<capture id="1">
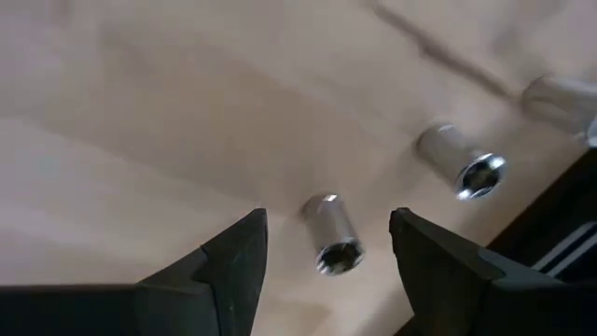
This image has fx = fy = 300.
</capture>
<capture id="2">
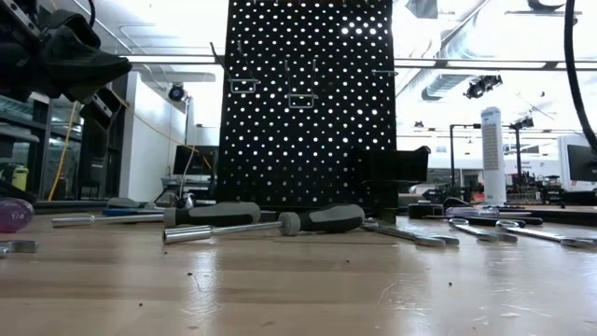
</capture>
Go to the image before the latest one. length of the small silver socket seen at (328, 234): 0.032 meters
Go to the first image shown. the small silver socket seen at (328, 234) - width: 0.016 meters
